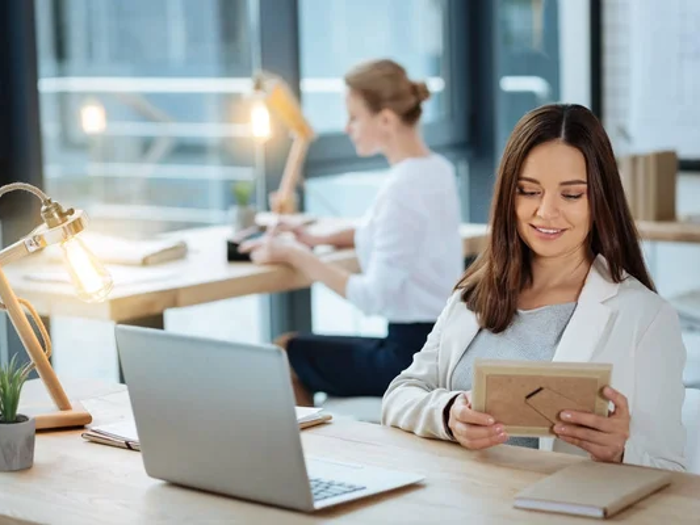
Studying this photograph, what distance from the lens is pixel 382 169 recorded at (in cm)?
572

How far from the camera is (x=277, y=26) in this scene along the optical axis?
515 centimetres

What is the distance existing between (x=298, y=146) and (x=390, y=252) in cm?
97

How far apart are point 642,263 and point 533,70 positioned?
400 centimetres

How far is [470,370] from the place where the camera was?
2.49 m

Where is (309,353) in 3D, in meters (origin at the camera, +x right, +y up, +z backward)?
(-0.12, -0.28, -4.12)

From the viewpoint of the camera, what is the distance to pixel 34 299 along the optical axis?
12.2 ft

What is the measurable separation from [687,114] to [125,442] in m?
4.17

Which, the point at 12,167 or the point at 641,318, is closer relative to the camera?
the point at 641,318

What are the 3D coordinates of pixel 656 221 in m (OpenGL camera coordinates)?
(1.17, 0.16, -5.23)

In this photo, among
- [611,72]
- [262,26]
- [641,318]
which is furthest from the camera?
[611,72]

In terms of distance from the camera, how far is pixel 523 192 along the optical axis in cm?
249

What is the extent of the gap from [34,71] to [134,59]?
1.81ft

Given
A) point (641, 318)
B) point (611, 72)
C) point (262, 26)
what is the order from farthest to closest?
point (611, 72) > point (262, 26) > point (641, 318)

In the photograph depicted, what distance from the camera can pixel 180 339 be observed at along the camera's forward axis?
1.92 m

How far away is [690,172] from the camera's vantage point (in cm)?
591

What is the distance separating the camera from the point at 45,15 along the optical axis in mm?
4380

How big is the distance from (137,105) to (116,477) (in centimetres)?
288

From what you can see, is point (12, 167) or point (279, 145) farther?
point (279, 145)

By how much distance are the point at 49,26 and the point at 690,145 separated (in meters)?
2.87

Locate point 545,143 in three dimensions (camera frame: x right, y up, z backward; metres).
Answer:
(0.35, 0.21, -2.44)

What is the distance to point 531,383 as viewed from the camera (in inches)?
80.0

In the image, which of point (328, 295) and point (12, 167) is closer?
point (12, 167)
